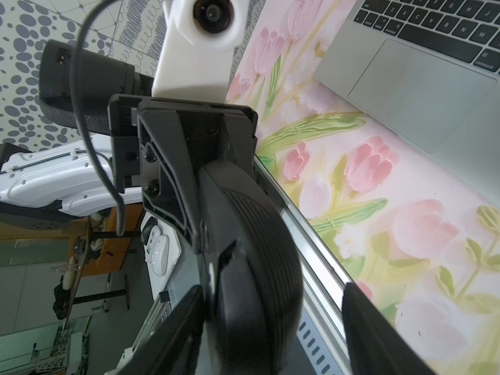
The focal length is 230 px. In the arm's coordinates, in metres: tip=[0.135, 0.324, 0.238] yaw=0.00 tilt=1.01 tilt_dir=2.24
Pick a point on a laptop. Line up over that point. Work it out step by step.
Laptop: pixel (463, 54)
Going straight down, the gripper lands at: (273, 296)
Error right in the picture ≈ 0.075 m
Error up in the picture ≈ 0.198 m
Picture right, in the arm's axes = (cos(yaw), sin(yaw)) = (cos(0.00), sin(0.00)) = (1.000, 0.000)
Picture up, in the arm's axes = (-sin(yaw), cos(yaw)) = (0.000, 1.000)
Move = error right × picture right + error up × picture up = 0.075 × (1.000, 0.000) + 0.198 × (0.000, 1.000) = (0.075, 0.198) m
New position = tip + move = (0.135, 0.324) + (0.075, 0.198) = (0.210, 0.522) m
Distance to move = √(0.075² + 0.198²) = 0.212 m
Lined up to begin with (within 0.02 m)? 0.212 ≥ 0.02, so no
